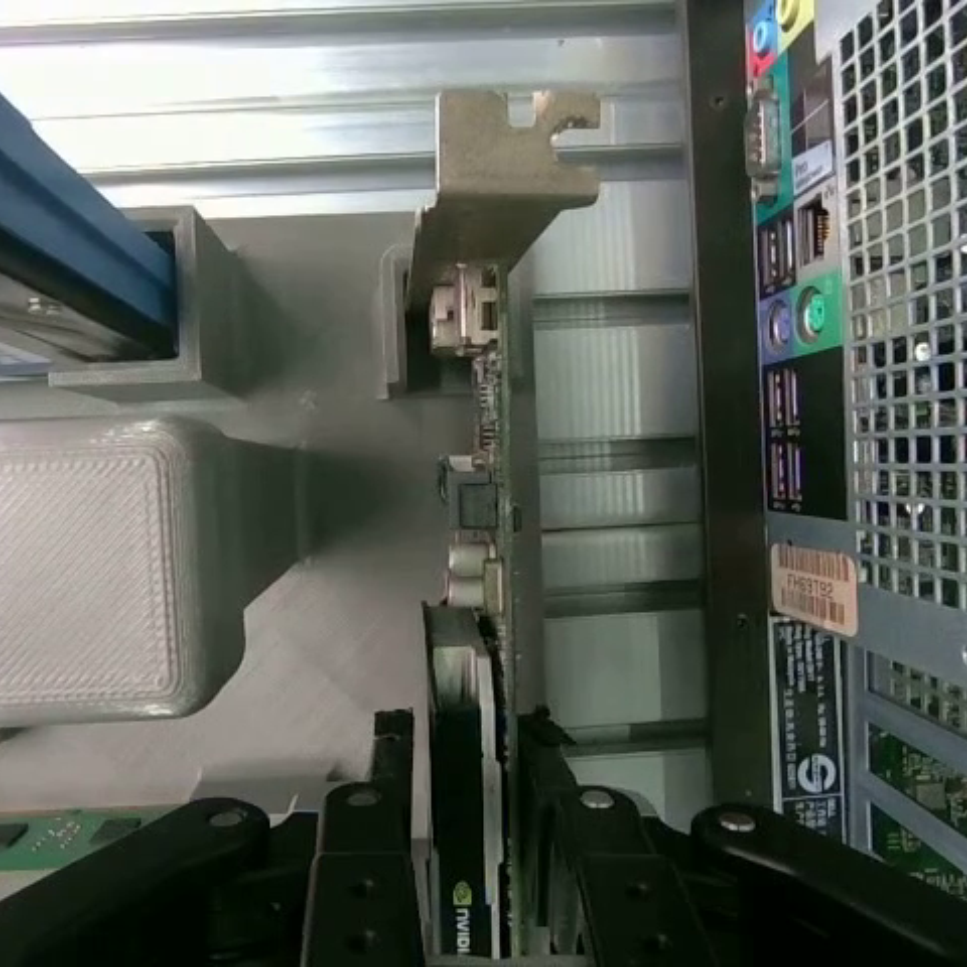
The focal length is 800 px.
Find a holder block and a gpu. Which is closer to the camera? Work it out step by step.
Holder block: pixel (49, 567), depth ≈ 7.1 cm
Gpu: pixel (470, 583), depth ≈ 14.5 cm
Depths: 7.1 < 14.5
Answer: holder block
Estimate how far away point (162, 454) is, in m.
0.072
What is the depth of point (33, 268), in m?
0.113
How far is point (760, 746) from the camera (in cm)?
20.7
